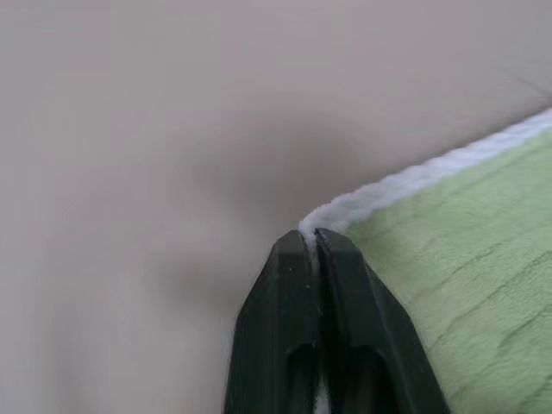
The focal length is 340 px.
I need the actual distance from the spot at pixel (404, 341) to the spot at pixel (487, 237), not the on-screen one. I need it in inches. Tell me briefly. Going straight from the spot at pixel (404, 341) to the spot at pixel (487, 237) covers 2.4 inches.
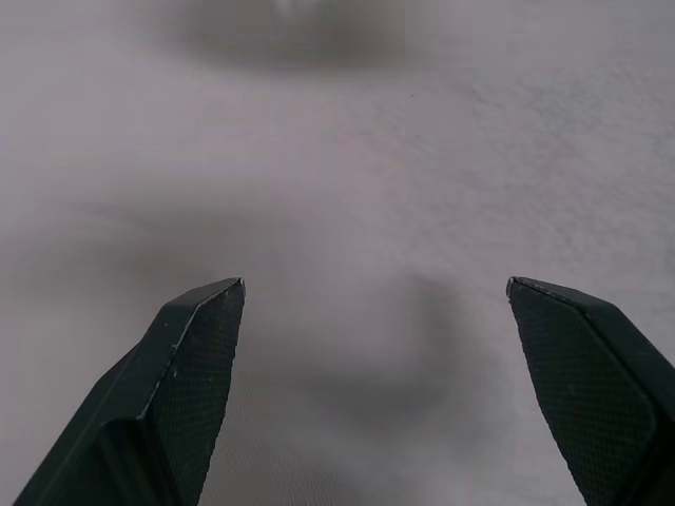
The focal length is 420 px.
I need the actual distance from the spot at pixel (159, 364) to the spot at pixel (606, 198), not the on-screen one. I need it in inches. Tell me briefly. Going straight from the spot at pixel (159, 364) to the spot at pixel (606, 198) covers 5.9 inches.
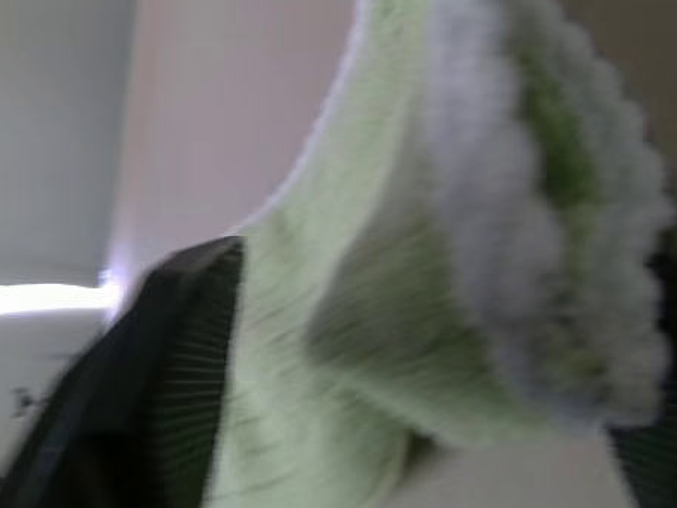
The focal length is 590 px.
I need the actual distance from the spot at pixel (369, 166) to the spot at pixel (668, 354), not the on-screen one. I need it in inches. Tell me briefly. Going straight from the spot at pixel (369, 166) to the spot at pixel (668, 354) covers 3.5 inches.
